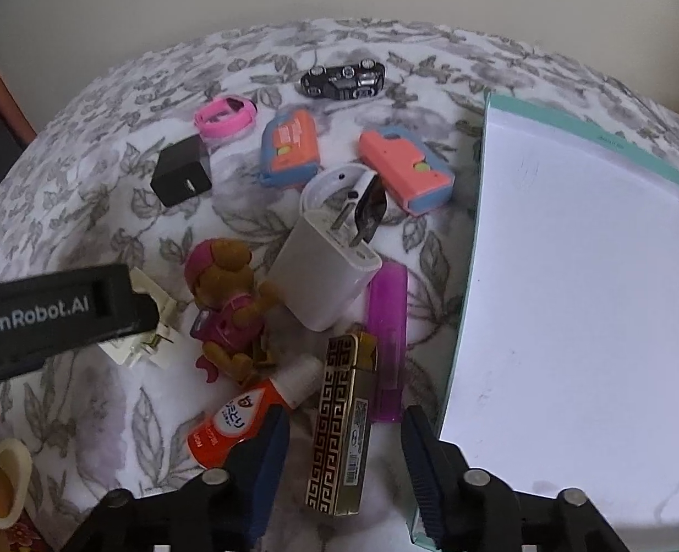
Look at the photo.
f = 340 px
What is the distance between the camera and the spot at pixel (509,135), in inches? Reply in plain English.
The distance from the camera to the spot at pixel (509,135) comes out to 9.2 in.
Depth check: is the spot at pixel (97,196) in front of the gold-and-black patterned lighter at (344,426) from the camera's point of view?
Nope.
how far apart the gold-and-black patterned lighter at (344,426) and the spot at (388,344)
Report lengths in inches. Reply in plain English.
distance from the gold-and-black patterned lighter at (344,426) to the spot at (388,344) is roughly 1.8 in
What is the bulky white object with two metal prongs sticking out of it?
It is a plug-in power adapter or charger.
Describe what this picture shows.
A robot gripper reaches over a floral cloth scattered with small items, including a toy figure, a toy car, a charger, a small bottle and a patterned lighter, beside a shallow white tray.
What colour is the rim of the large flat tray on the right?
Teal green
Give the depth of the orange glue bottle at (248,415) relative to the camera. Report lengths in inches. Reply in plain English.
The range from the camera to the orange glue bottle at (248,415) is 5.4 in.
